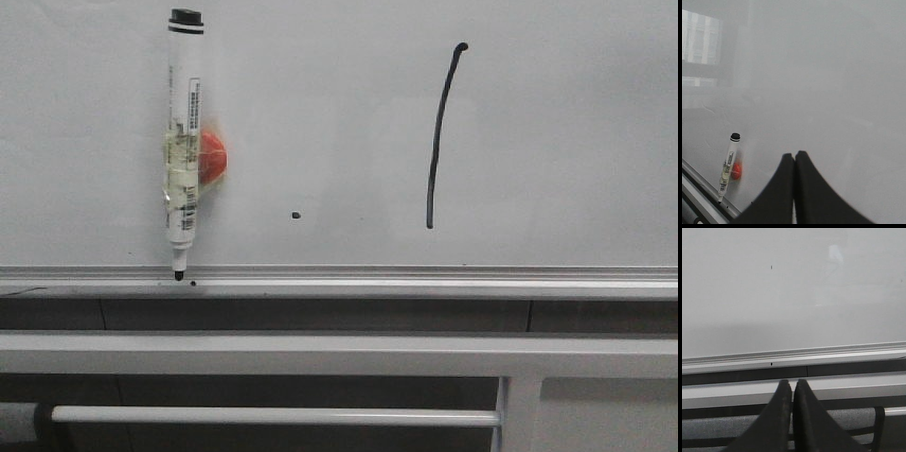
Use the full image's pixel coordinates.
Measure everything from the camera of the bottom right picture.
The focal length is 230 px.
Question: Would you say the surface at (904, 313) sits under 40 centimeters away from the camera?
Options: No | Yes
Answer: Yes

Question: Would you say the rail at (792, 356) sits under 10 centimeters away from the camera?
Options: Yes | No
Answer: No

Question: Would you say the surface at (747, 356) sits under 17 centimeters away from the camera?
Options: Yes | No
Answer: No

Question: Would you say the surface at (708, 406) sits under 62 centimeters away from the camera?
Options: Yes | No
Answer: Yes

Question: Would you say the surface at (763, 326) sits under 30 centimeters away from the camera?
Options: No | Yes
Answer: Yes

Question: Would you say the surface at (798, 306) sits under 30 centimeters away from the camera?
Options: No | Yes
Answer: Yes

